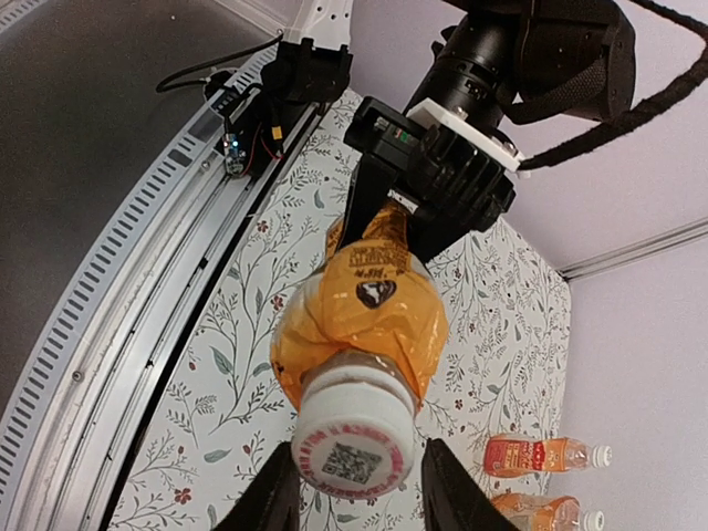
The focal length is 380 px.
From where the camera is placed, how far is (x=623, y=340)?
2.143ft

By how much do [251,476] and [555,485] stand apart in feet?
2.03

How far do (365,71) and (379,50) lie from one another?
5.2 cm

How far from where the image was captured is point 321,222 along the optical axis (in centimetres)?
48.4

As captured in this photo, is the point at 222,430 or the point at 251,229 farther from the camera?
the point at 251,229

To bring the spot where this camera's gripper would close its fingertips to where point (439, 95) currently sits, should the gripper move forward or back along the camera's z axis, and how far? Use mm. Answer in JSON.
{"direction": "forward", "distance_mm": 105}

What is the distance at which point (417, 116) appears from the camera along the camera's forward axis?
0.583 ft

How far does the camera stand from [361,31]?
0.54 m

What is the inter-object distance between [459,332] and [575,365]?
38.8 centimetres

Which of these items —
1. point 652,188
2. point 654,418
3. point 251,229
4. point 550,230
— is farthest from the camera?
point 550,230

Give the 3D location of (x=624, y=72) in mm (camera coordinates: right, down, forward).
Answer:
(143, -102, 147)

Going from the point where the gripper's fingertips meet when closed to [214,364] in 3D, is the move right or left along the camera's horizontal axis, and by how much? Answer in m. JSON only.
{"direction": "left", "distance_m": 0.147}

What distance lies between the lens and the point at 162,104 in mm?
401

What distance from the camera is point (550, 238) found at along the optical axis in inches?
31.71

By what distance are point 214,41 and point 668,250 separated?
0.98 m

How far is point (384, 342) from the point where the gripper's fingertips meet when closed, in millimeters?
33

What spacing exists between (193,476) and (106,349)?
0.497 feet

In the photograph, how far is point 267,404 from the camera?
1.243 ft

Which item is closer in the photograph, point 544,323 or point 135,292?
point 135,292

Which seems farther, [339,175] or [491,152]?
[339,175]

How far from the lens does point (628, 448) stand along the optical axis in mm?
518

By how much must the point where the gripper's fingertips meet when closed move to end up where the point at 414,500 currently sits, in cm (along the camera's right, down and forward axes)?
(7.7, 26.6, 34.2)

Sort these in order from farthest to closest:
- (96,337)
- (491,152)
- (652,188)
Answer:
(652,188) → (96,337) → (491,152)

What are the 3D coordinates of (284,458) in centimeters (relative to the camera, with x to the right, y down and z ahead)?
(-1.7, 4.7, 8.1)

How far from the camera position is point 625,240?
0.72m

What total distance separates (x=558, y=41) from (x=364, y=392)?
196 mm

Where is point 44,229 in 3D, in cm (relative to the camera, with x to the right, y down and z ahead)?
(-31.8, -3.5, 29.3)
